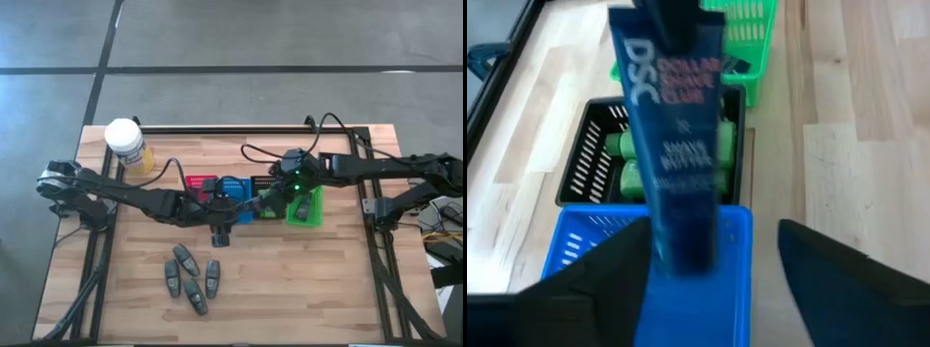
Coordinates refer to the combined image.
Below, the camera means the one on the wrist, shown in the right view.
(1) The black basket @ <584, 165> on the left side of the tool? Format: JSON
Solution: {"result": true}
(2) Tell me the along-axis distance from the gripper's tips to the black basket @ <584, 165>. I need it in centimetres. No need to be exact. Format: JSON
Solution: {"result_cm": 18}
